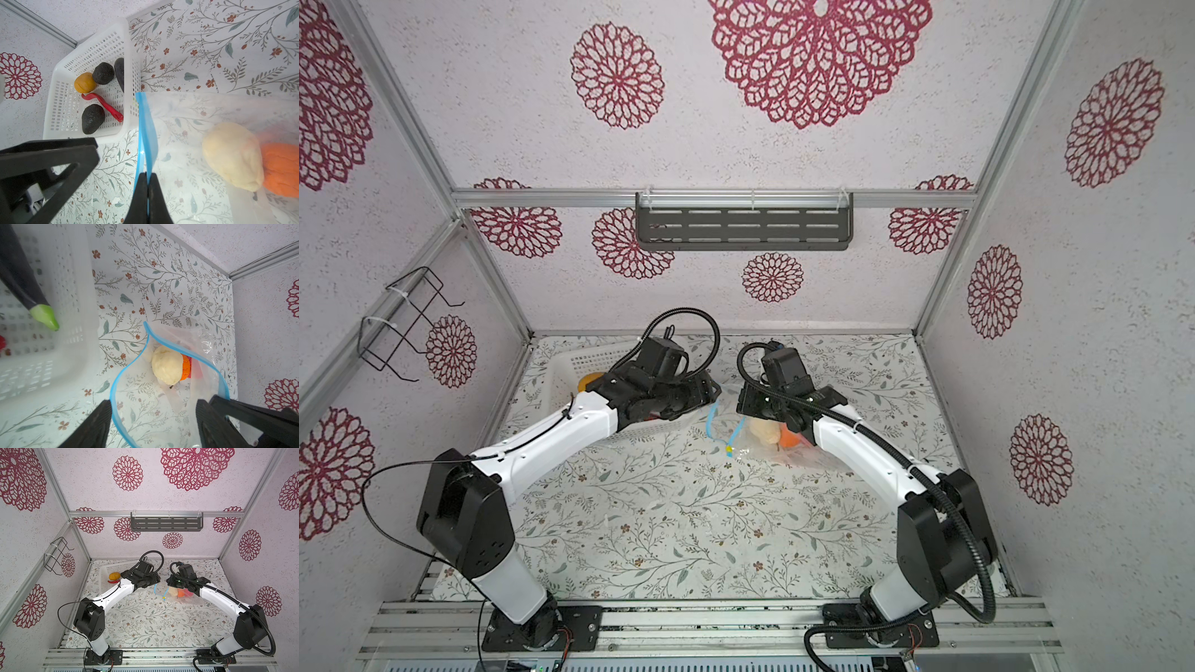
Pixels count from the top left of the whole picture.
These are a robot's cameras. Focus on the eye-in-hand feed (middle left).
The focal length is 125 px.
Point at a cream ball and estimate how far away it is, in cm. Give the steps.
Location: (167, 365)
Edge pixels: (151, 358), (182, 372)
Size in pixels = sqrt((182 - 151)**2 + (372 - 358)**2) = 34 px
Physical size ~ 6.7 cm
Depth = focal length * physical size / size in pixels = 125 * 6.7 / 34 = 24.6 cm
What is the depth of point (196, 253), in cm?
48.4
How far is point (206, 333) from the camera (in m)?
0.45
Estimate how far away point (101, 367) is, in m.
0.24
